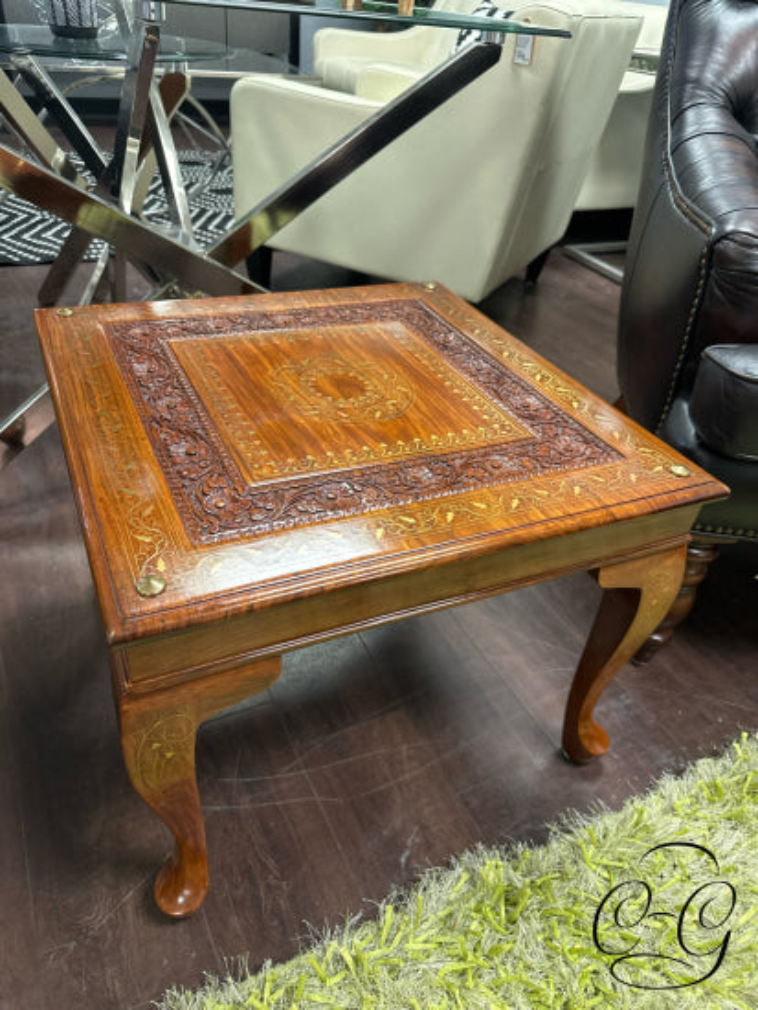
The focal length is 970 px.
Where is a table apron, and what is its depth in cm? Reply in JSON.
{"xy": [388, 601], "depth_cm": 86.7}
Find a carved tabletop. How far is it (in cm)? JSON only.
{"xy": [334, 500], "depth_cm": 88.7}
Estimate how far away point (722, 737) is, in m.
1.24
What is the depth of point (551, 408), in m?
1.07
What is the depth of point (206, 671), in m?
0.82
